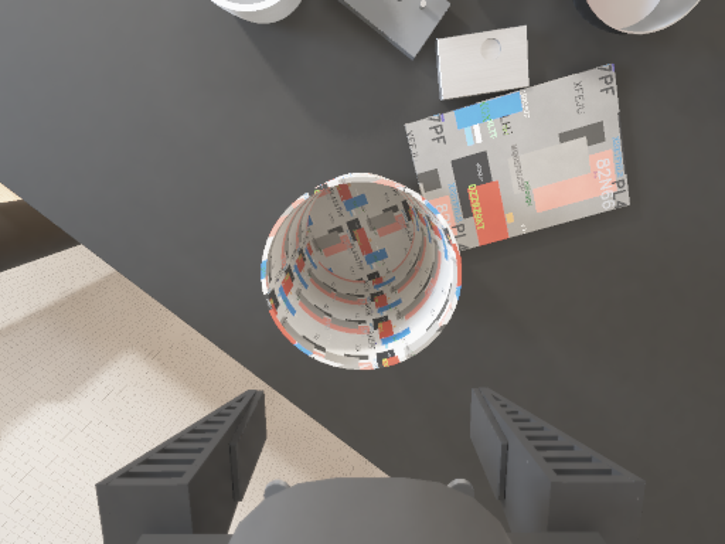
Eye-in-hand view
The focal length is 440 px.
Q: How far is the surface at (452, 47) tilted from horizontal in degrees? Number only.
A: 0
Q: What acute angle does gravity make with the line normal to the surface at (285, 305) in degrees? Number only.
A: 88
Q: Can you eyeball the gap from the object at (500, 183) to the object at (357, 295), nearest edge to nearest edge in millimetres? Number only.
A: 12
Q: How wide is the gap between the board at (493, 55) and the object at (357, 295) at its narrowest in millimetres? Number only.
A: 93
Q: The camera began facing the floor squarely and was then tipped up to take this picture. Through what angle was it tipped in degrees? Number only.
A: 16
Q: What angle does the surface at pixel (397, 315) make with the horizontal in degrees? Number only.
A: 88
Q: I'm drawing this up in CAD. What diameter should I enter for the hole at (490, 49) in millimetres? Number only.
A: 20
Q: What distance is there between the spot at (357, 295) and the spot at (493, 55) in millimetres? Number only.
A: 270
